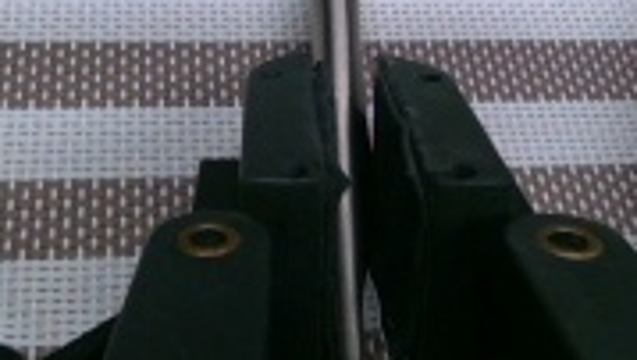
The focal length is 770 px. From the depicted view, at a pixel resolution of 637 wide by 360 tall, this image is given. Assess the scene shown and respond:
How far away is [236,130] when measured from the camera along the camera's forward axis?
0.11 m

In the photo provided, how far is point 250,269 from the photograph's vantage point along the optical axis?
0.07 metres

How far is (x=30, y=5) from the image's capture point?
0.380 ft

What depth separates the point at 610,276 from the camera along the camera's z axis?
0.224ft

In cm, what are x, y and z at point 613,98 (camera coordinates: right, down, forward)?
(4.8, -1.4, 12.7)

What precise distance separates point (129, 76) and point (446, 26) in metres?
0.05

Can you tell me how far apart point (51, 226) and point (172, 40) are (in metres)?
0.03

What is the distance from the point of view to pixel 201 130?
11.3 cm

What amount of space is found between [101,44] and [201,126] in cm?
2.1

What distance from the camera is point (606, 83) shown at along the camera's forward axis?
5.02 inches

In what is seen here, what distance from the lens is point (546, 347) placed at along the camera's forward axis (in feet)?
0.21

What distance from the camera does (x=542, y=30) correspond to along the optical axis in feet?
0.43

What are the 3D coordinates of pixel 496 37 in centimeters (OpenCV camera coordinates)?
(2.9, -2.4, 12.8)

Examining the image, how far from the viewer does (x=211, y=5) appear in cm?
12.1

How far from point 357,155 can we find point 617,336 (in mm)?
41

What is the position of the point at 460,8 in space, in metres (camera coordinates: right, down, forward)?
(0.024, -0.029, 0.129)
